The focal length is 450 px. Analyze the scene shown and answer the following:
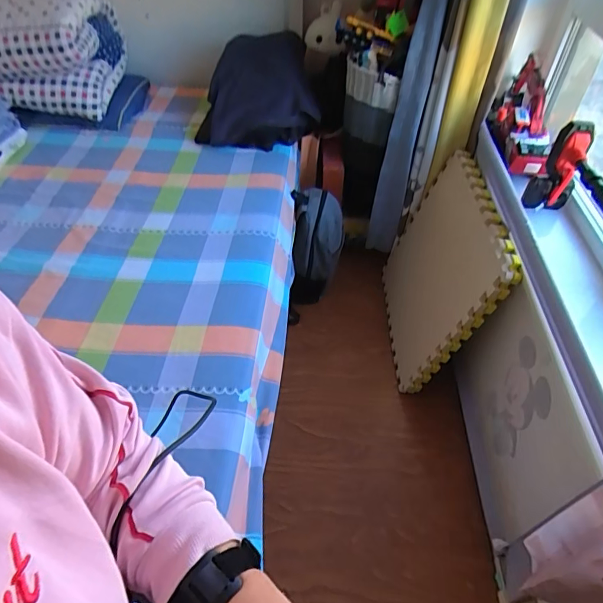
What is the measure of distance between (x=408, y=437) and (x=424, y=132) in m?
1.012

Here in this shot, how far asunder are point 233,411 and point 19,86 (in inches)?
56.77

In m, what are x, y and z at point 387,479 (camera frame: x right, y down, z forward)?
(0.253, 0.523, 1.322)

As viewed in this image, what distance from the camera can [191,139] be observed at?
172.1 cm

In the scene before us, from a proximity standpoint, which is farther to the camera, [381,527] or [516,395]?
[381,527]

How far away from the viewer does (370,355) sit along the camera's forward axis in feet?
5.526

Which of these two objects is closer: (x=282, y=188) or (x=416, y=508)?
(x=416, y=508)

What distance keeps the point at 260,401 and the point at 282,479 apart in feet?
1.417

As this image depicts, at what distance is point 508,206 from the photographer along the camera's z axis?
1.184 m

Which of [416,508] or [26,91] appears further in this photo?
[26,91]

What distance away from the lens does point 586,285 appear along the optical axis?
1120 mm

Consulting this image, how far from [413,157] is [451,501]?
3.673 ft

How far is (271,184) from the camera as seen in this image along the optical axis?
1.490 meters

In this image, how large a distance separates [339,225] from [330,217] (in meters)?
0.047

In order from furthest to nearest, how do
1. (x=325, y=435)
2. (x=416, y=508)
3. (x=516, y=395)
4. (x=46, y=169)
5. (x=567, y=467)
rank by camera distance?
(x=46, y=169), (x=325, y=435), (x=416, y=508), (x=516, y=395), (x=567, y=467)

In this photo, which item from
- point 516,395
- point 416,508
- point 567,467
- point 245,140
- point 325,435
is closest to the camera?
point 567,467

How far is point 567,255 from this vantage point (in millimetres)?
1241

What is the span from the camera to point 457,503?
4.243ft

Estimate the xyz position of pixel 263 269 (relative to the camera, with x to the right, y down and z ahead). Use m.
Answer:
(-0.103, -0.088, 1.226)

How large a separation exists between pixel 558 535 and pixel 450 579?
32.30 inches

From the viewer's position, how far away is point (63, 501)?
0.247 meters

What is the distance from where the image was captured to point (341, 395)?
153.3 cm

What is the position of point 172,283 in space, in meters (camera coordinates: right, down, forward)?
(-0.349, -0.049, 1.217)
